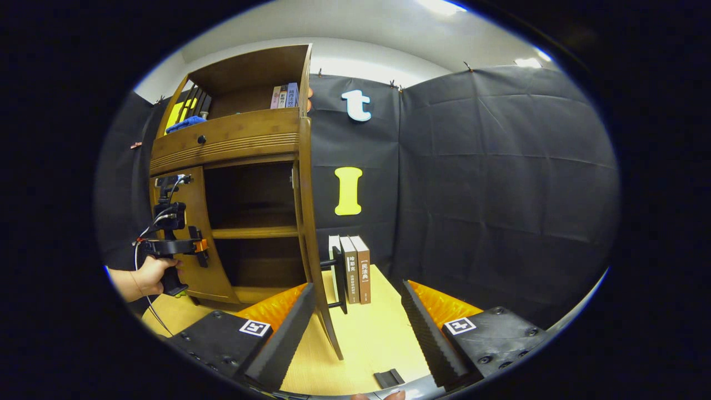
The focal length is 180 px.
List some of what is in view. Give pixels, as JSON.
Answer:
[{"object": "table", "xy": [366, 344]}]

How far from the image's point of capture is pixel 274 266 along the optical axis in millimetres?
738

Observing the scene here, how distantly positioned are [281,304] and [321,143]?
1045 mm

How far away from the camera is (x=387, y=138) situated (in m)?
1.143

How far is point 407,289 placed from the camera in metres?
0.126

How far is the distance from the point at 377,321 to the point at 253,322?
59.8 cm

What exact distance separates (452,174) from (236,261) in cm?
126.5

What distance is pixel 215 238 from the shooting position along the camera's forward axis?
1.307ft

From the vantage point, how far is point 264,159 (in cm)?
40.3

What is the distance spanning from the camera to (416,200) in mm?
1075

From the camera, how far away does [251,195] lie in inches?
28.97

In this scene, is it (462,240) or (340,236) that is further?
(340,236)

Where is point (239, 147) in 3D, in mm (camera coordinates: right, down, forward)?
(-306, -169, 369)

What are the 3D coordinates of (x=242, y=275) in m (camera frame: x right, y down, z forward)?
(-0.517, 0.364, 0.622)

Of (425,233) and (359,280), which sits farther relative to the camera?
(425,233)

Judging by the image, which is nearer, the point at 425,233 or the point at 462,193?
the point at 462,193

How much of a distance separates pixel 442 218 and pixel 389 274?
71.1 cm

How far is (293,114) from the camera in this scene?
1.310ft
